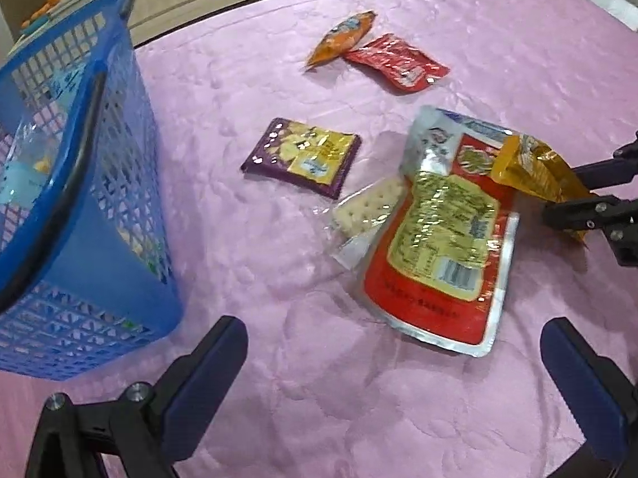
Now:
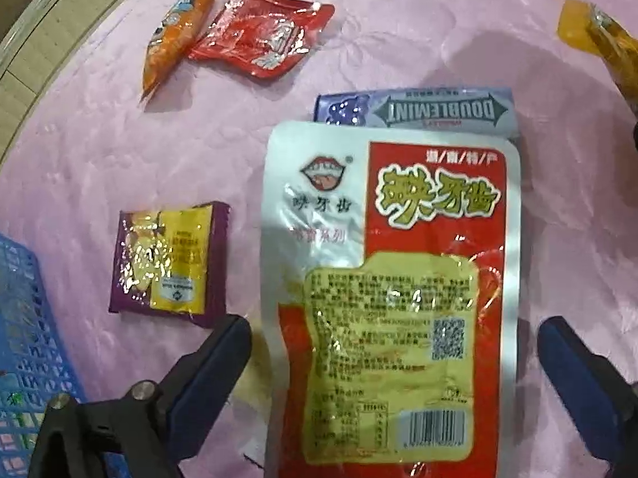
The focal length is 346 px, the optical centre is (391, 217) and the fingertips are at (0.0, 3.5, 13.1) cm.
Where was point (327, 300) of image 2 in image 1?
[425, 185]
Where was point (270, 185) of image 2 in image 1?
[414, 127]
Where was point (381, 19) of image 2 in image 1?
[473, 88]
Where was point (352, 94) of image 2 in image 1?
[454, 113]
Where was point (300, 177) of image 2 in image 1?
[427, 131]
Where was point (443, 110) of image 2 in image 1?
[499, 134]
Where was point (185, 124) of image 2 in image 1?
[336, 92]
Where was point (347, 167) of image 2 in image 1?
[449, 137]
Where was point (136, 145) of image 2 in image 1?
[292, 90]
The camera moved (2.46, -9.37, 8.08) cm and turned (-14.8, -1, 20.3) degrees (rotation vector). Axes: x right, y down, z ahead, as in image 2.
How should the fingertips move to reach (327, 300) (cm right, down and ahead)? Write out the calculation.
Same point in image 1: (425, 185)
Lens distortion: small
Without the rotation = (425, 185) rotated by (14.8, 1, -20.3) degrees = (403, 80)
Shift in y = 80 − 300 = -220 px
Pixels from centre = 80 − 217 = -137 px
Depth = (focal length × move down − pixels from centre × move ahead) ÷ shift = (346 × (-9.37) − (-137) × 8.08) ÷ (-220) = (-3242.02 − (-1106.96)) ÷ (-220) = -2135.06 ÷ (-220) = 9.7 cm
Right of the camera = (x − centre x) × depth ÷ focal length = (327 − 391) × 9.7 ÷ 346 = -1.8 cm
Down from the camera = (y − centre y) × depth ÷ focal length = (300 − 217) × 9.7 ÷ 346 = 2.3 cm
From the fingertips = (right, down, depth) − fingertips = (-1.8, 2.3, 9.7) − (0.0, 3.5, 13.1) = (-1.8, -1.2, -3.4) cm
Between the fingers? no
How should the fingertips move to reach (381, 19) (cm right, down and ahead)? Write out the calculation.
Same point in image 1: (473, 88)
Lens distortion: significant, but it mostly cancels in the depth
Without the rotation = (473, 88) rotated by (14.8, 1, -20.3) degrees = (417, -53)
Shift in y = -53 − 19 = -72 px
Pixels from centre = -53 − 217 = -270 px
Depth = (focal length × move down − pixels from centre × move ahead) ÷ shift = (346 × (-9.37) − (-270) × 8.08) ÷ (-72) = (-3242.02 − (-2181.6)) ÷ (-72) = -1060.42 ÷ (-72) = 14.7 cm
Right of the camera ≈ -0.5 cm
Down from the camera ≈ -9.5 cm
From the fingertips = (right, down, depth) − fingertips = (-0.5, -9.5, 14.7) − (0.0, 3.5, 13.1) = (-0.5, -13.0, 1.6) cm
Between the fingers? no
